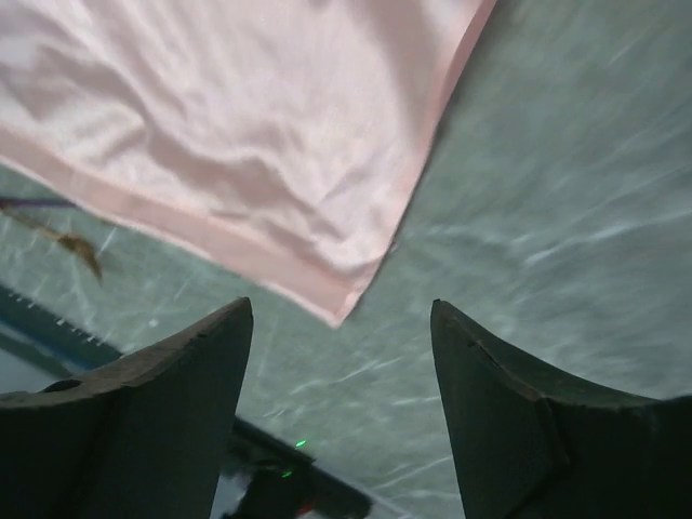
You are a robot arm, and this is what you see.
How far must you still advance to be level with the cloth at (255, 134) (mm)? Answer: 157
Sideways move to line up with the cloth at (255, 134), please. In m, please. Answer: left: 0.060
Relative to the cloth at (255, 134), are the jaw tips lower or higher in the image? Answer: lower
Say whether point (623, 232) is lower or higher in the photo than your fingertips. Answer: higher
